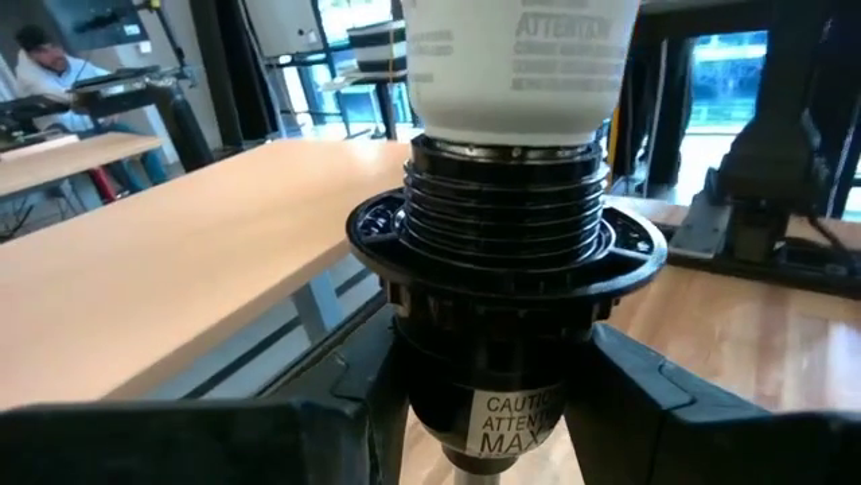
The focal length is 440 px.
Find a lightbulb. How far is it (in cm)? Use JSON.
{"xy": [518, 61], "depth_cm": 6.4}
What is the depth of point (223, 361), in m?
0.510
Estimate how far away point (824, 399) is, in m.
0.376
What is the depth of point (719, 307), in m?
0.496
